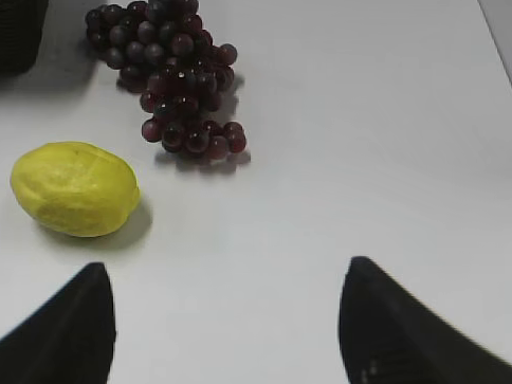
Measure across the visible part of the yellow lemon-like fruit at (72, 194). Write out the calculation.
Real span ≈ 6.7 cm
Opposite edges: (60, 233), (90, 144)
Span in the image = √((90 - 60)² + (233 - 144)²) = 94 px
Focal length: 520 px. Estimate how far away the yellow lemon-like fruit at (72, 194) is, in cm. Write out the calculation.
Depth = focal length × real span / span in the image = 520 × 6.7 / 94 = 37.1 cm
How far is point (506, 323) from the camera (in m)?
0.37
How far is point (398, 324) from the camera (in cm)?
8.9
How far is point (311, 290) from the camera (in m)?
0.38
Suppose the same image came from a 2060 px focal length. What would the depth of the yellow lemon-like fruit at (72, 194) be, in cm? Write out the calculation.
Depth = focal length × real span / span in the image = 2060 × 6.7 / 94 = 146.8 cm
